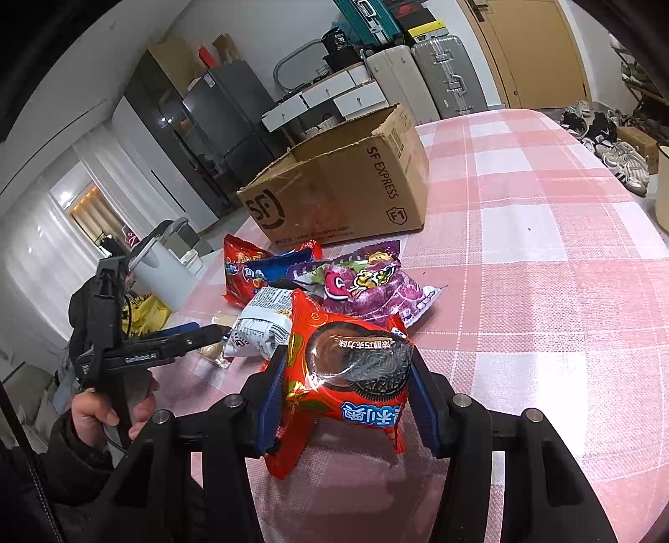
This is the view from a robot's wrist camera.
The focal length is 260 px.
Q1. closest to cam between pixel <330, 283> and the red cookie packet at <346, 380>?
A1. the red cookie packet at <346, 380>

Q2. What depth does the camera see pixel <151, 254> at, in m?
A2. Estimated at 0.666 meters.

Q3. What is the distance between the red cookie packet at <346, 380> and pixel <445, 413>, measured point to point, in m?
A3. 0.044 meters

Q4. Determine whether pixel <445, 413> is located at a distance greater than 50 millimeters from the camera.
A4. Yes

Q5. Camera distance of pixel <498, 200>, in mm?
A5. Roughly 232 millimeters from the viewpoint.

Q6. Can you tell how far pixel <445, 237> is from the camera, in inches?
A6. Around 9.3 inches.

